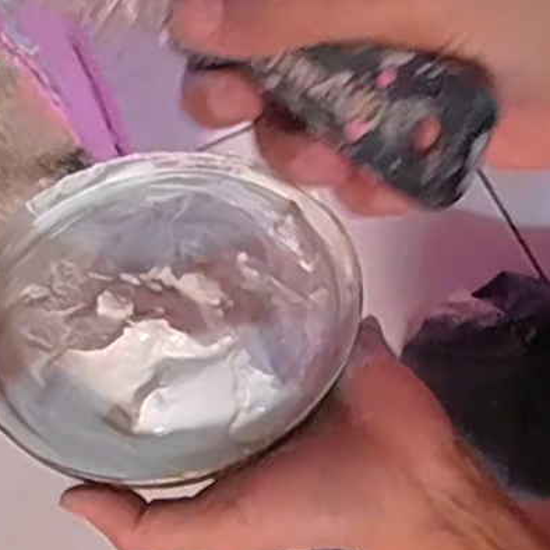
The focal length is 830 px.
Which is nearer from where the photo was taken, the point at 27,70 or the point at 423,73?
the point at 423,73

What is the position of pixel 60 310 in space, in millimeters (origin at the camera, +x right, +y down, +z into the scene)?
(-83, 14, 330)

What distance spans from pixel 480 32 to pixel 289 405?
15.9 centimetres

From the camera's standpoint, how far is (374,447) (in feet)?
0.92

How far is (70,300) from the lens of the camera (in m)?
0.33

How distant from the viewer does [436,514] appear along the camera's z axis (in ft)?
0.92

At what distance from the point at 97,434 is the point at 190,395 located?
3.5 centimetres

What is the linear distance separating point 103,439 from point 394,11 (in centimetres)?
18.5

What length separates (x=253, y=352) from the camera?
1.030 feet

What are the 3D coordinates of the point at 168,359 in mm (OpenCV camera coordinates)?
(-38, 30, 301)

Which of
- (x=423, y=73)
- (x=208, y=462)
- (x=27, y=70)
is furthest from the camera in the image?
(x=27, y=70)

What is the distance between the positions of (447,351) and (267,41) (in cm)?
47.7

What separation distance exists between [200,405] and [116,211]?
106 millimetres

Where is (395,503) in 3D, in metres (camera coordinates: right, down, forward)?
(0.040, 0.075, 0.277)

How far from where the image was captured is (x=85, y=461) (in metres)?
0.30

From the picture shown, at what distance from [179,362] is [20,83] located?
0.419 feet

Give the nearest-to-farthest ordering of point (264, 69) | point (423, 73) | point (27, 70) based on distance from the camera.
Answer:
point (423, 73) → point (264, 69) → point (27, 70)

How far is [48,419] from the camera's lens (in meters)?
0.30

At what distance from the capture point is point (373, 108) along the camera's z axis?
181 mm

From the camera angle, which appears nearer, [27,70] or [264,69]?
[264,69]

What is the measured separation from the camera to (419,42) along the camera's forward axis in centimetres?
18.1

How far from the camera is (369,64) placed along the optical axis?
18.2 cm

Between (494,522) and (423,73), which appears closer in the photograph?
(423,73)
